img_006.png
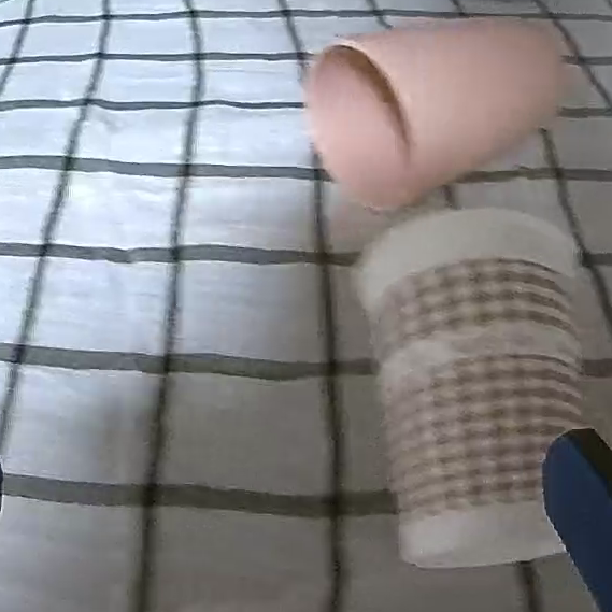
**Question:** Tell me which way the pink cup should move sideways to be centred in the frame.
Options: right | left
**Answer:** left

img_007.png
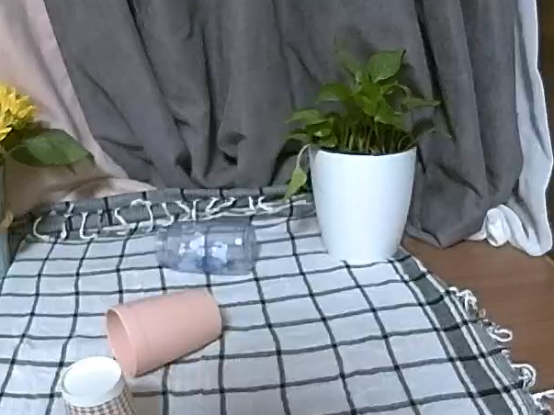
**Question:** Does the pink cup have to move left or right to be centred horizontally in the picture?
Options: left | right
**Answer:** right

